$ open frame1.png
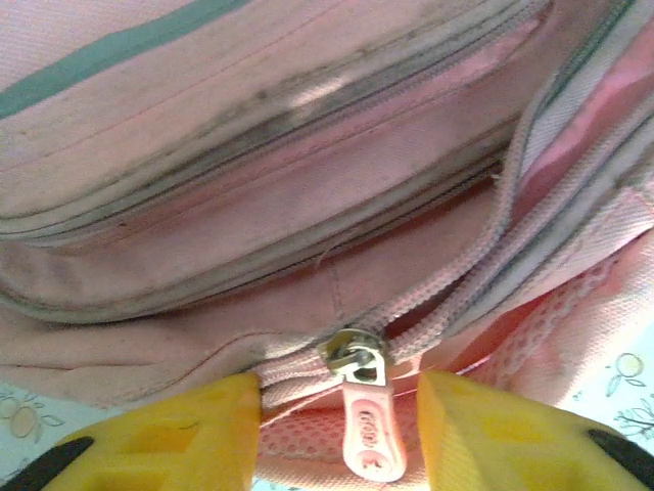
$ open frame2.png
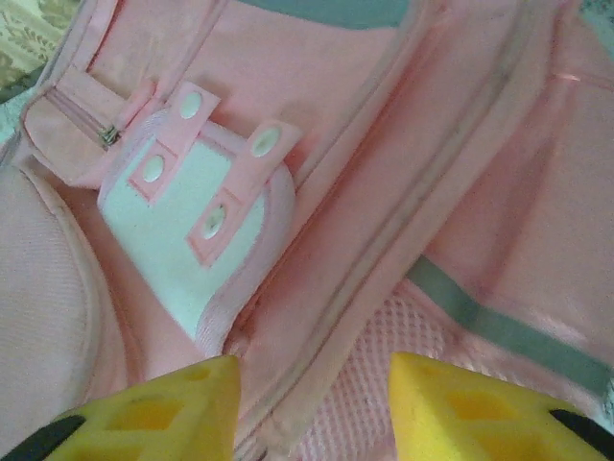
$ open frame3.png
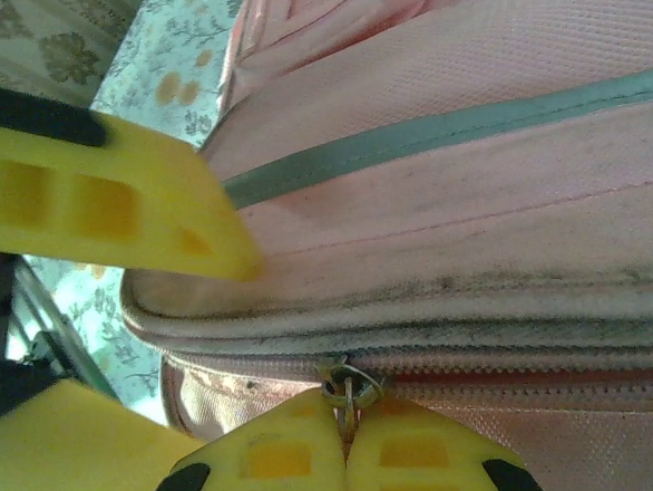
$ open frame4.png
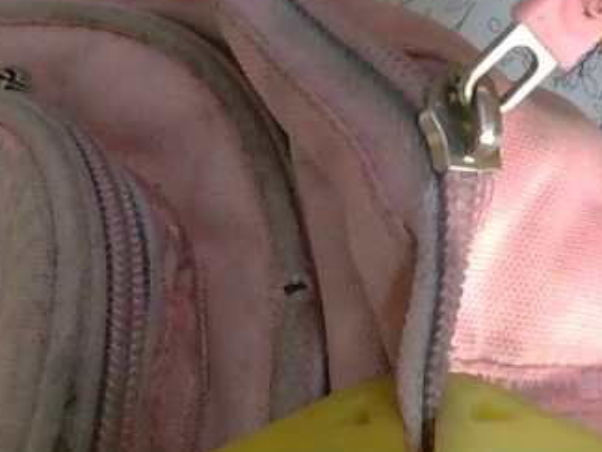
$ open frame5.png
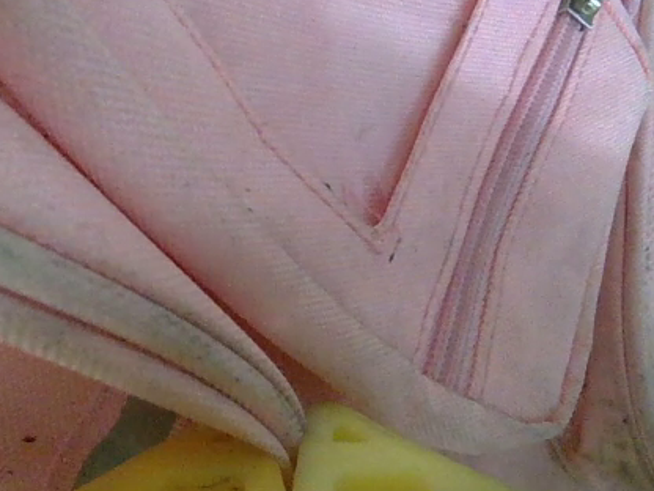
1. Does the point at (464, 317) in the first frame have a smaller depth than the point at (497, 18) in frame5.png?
yes
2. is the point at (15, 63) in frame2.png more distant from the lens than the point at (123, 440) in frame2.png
yes
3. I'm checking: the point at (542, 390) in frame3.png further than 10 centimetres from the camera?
no
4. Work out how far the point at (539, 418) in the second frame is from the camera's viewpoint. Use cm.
6.0
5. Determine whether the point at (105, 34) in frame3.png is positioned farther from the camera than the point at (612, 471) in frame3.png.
yes
